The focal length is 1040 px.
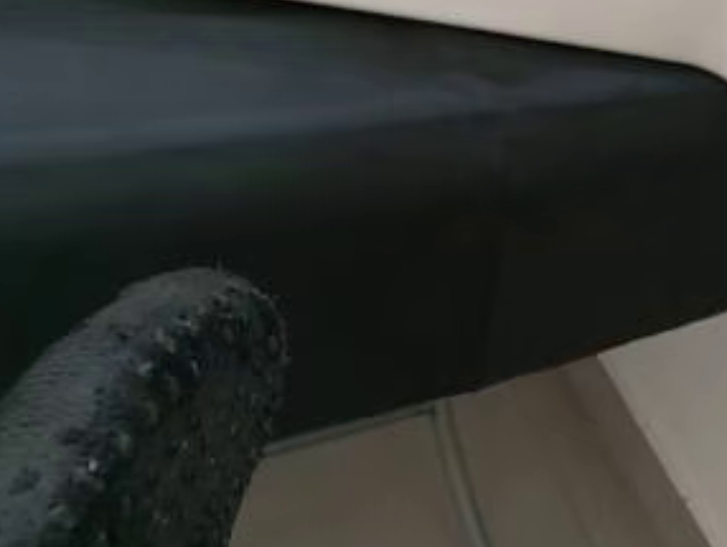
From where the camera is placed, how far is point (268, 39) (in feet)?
0.999

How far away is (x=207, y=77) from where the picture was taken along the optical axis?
0.939 feet

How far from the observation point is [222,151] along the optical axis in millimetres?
272

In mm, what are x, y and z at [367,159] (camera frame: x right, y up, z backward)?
(2, 31, -286)

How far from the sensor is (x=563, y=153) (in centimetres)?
31.0

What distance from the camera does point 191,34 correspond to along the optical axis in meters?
0.301

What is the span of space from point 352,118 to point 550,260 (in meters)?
0.090

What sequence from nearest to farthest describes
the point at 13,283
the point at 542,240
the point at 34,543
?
the point at 34,543 < the point at 13,283 < the point at 542,240

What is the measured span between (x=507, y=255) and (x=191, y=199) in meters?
0.105

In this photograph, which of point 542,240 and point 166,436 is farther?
point 542,240

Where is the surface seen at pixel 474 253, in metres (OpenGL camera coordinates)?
(0.034, 0.006, -0.320)

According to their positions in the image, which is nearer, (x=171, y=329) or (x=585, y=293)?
(x=171, y=329)

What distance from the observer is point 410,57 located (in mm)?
308

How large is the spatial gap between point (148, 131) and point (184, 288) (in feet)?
0.605

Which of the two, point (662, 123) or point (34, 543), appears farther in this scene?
point (662, 123)

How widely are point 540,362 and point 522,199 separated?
0.258 ft

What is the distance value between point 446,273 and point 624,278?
0.248ft

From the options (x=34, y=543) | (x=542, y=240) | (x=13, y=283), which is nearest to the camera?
(x=34, y=543)

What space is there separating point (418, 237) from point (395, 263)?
0.010 m

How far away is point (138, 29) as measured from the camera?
0.298 meters

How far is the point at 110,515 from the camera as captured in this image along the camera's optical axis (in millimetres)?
69

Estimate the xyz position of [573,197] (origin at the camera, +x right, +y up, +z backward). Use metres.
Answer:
(0.066, 0.024, -0.321)

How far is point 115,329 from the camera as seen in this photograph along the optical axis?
0.269ft
